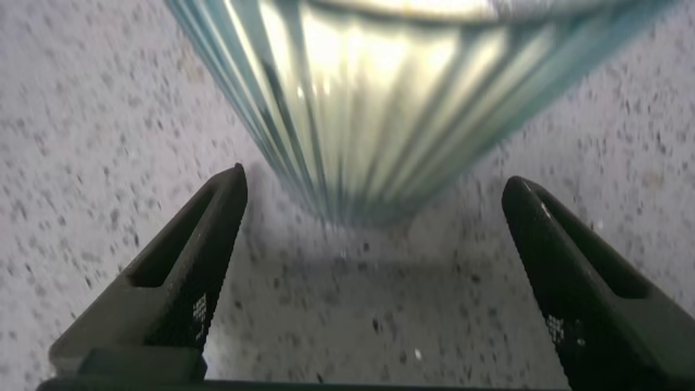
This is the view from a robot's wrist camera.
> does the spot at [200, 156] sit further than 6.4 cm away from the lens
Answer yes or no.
Yes.
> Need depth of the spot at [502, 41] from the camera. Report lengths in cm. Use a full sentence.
From the lens, the spot at [502, 41] is about 16.4 cm away.
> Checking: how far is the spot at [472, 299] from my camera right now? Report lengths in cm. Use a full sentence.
Judging by eye, the spot at [472, 299] is 12.7 cm from the camera.
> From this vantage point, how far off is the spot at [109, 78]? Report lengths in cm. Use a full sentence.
The range from the camera to the spot at [109, 78] is 14.8 cm.
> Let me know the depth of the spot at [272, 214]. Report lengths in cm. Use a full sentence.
The range from the camera to the spot at [272, 214] is 13.4 cm.
